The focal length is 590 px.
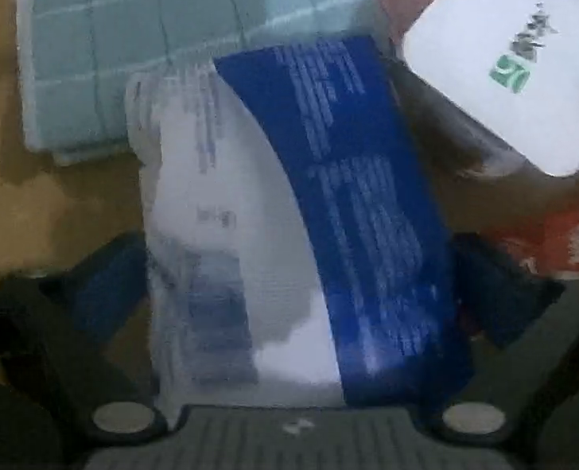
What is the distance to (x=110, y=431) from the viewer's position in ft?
0.192

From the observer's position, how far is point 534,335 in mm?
76

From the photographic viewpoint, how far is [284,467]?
0.055m

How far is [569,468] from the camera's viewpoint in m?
0.049

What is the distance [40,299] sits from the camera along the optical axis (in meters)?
0.085

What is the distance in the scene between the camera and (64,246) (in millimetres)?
208

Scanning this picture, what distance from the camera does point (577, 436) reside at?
0.173ft

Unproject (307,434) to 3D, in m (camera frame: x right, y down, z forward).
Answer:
(0.002, 0.022, 0.060)

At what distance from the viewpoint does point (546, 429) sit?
2.18 inches

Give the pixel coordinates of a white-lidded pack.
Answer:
(522, 56)

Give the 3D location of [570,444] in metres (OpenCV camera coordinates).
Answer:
(0.028, 0.023, 0.052)
